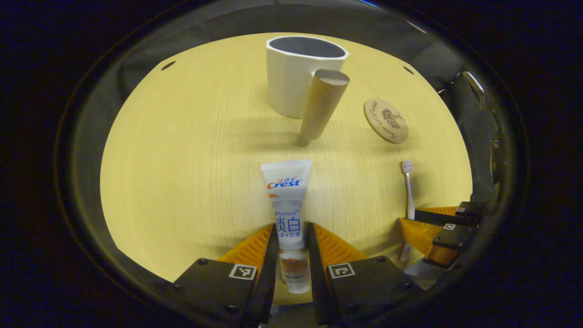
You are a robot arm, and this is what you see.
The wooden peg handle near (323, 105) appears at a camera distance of 3.6 in.
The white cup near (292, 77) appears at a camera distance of 4.3 in.
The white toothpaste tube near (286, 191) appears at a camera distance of 5.5 in.
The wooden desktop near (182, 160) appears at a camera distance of 6.0 in.
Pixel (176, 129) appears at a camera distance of 6.4 in.
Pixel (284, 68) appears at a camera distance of 3.9 in.
